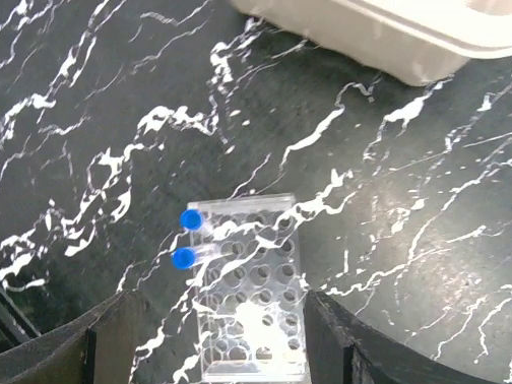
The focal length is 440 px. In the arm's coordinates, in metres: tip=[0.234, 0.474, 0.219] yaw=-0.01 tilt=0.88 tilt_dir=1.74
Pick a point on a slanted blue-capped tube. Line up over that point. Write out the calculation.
Slanted blue-capped tube: at (189, 256)
Going straight down, the gripper lands at: (284, 268)
Offset right in the image ≈ -0.048 m
Offset up in the image ≈ 0.012 m
Image right, in the arm's axes = (cos(yaw), sin(yaw)) = (cos(-0.01), sin(-0.01)) = (1.000, -0.010)
Image up, in the arm's axes = (-sin(yaw), cos(yaw)) = (0.010, 1.000)
Move = offset right × image right + offset up × image up = -0.048 × (1.000, -0.010) + 0.012 × (0.010, 1.000) = (-0.048, 0.012) m
Target = tip + move = (0.234, 0.474) + (-0.048, 0.012) = (0.186, 0.486) m
Length of the move = √((-0.048)² + 0.012²) = 0.049 m
Lined up to begin with (within 0.02 m)? 0.049 ≥ 0.02, so no
